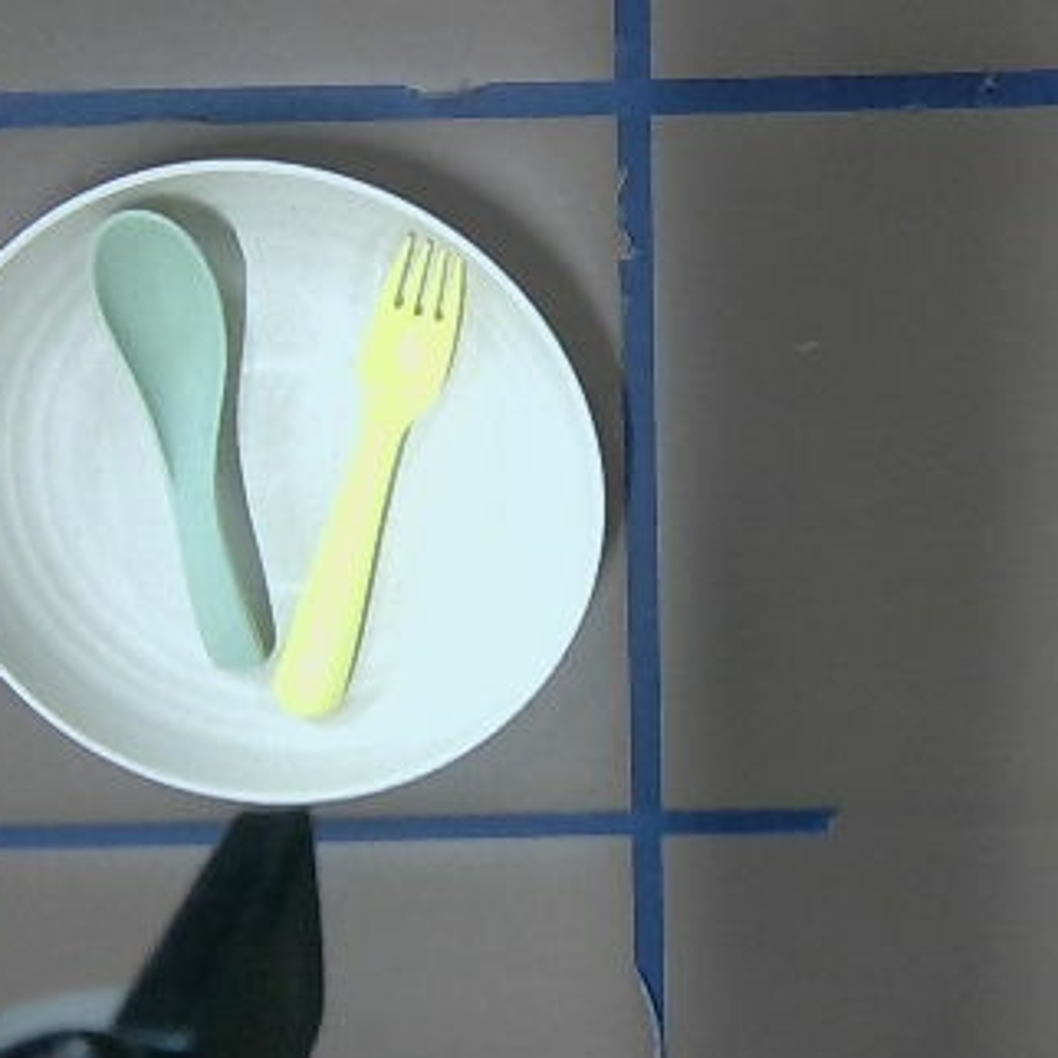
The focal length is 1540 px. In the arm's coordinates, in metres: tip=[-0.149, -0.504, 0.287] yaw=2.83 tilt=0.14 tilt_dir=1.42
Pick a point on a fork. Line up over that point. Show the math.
Fork: at (409, 356)
Spot straight below the gripper: (701, 247)
Offset right in the picture: about -0.085 m
Offset up in the picture: about -0.029 m
Picture right, in the arm's axes = (cos(yaw), sin(yaw)) = (cos(2.83), sin(2.83)) = (-0.952, 0.307)
Picture up, in the arm's axes = (-sin(yaw), cos(yaw)) = (-0.307, -0.952)
Move = offset right * picture right + offset up * picture up = -0.085 * (-0.952, 0.307) + (-0.029) * (-0.307, -0.952) = (0.090, 0.002) m
Goal = tip + move = (-0.149, -0.504) + (0.090, 0.002) = (-0.059, -0.502) m
Length of the move = sqrt(0.090^2 + 0.002^2) = 0.090 m
Lined up before the move (within 0.02 m)? 0.090 >= 0.02, so no
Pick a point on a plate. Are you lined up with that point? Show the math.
Plate: at (41, 491)
Spot straight below the gripper: (701, 247)
Offset right in the picture: about -0.202 m
Offset up in the picture: about -0.069 m
Picture right, in the arm's axes = (cos(yaw), sin(yaw)) = (cos(2.83), sin(2.83)) = (-0.952, 0.307)
Picture up, in the arm's axes = (-sin(yaw), cos(yaw)) = (-0.307, -0.952)
Move = offset right * picture right + offset up * picture up = -0.202 * (-0.952, 0.307) + (-0.069) * (-0.307, -0.952) = (0.213, 0.004) m
Goal = tip + move = (-0.149, -0.504) + (0.213, 0.004) = (0.064, -0.500) m
Length of the move = sqrt(0.213^2 + 0.004^2) = 0.213 m
Lined up (within 0.02 m)? 0.213 >= 0.02, so no
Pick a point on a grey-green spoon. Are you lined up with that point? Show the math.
Grey-green spoon: at (159, 300)
Spot straight below the gripper: (701, 247)
Offset right in the picture: about -0.158 m
Offset up in the picture: about -0.011 m
Picture right, in the arm's axes = (cos(yaw), sin(yaw)) = (cos(2.83), sin(2.83)) = (-0.952, 0.307)
Picture up, in the arm's axes = (-sin(yaw), cos(yaw)) = (-0.307, -0.952)
Move = offset right * picture right + offset up * picture up = -0.158 * (-0.952, 0.307) + (-0.011) * (-0.307, -0.952) = (0.154, -0.038) m
Goal = tip + move = (-0.149, -0.504) + (0.154, -0.038) = (0.005, -0.542) m
Length of the move = sqrt(0.154^2 + (-0.038)^2) = 0.159 m
Lined up (within 0.02 m)? 0.159 >= 0.02, so no
